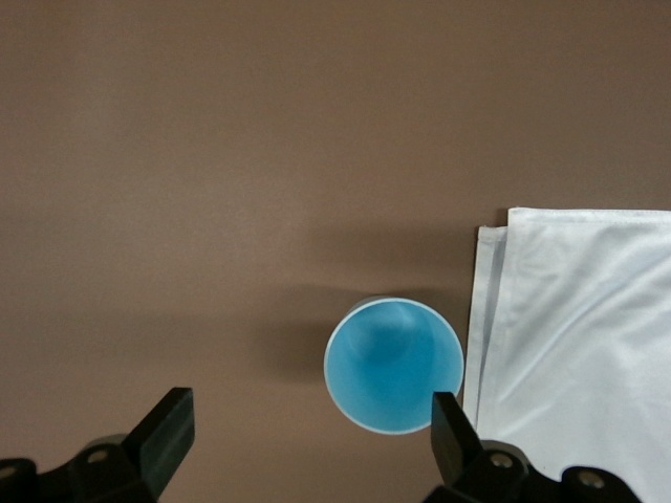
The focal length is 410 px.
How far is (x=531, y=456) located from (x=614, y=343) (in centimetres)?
10.7

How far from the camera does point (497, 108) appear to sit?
29.8 cm

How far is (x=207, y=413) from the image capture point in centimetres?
31.0

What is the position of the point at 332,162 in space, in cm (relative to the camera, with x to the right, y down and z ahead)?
(-0.4, -6.9, 30.1)

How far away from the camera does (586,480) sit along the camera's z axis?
9.4 centimetres

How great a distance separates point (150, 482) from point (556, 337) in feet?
0.940

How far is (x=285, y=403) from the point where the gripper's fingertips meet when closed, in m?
0.157

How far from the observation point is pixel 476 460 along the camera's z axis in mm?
105

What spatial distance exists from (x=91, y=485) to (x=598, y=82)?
36.8 centimetres

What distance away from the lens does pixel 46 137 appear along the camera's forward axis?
0.302 m

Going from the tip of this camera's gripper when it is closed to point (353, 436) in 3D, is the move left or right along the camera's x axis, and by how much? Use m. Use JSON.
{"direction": "right", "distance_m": 0.022}

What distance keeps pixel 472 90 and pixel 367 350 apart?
208mm

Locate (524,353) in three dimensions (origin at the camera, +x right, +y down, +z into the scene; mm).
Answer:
(140, 73, 303)

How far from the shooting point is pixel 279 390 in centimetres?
30.9

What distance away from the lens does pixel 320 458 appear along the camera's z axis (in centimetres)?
31.1

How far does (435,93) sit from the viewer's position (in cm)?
29.8

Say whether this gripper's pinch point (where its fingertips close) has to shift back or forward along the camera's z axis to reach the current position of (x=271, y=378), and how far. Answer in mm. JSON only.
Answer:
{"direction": "forward", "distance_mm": 145}

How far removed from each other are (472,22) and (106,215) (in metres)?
0.307

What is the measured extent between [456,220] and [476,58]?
12.0 centimetres

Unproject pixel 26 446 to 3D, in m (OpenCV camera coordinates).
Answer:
(-0.241, 0.147, 0.311)

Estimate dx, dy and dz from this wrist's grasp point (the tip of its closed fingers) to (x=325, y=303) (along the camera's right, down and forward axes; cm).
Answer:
(0.0, -2.7, 14.2)

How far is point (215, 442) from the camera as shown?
0.311 m
